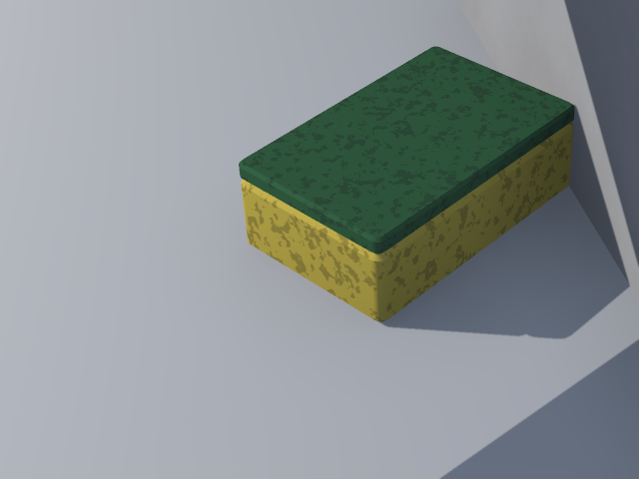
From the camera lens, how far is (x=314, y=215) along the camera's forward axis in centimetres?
38.2

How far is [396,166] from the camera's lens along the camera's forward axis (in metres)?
0.39

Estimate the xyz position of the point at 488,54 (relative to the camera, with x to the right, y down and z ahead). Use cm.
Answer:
(6.5, -7.1, 50.4)

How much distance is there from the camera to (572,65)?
0.41 m

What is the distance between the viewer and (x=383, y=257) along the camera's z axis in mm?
371

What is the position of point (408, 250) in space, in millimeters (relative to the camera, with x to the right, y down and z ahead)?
(26, 3, 378)

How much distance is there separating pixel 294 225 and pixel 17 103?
0.16 metres

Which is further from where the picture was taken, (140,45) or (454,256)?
(140,45)

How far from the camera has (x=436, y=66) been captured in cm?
43.7

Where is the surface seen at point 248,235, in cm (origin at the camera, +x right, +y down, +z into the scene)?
(-2.3, -0.1, 41.5)

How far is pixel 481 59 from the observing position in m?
0.50

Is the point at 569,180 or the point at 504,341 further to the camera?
the point at 569,180

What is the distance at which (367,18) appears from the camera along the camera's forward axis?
532 mm

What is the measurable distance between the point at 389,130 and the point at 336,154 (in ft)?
0.07

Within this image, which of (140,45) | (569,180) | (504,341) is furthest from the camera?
(140,45)

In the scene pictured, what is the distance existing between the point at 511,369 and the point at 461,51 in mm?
176

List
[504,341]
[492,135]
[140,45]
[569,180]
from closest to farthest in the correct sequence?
[504,341] → [492,135] → [569,180] → [140,45]

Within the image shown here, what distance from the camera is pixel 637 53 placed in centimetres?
35.7

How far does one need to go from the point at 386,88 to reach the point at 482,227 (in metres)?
0.06

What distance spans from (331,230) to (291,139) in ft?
0.13

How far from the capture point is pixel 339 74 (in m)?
0.50

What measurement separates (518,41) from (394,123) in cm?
7.7

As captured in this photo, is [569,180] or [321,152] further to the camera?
[569,180]
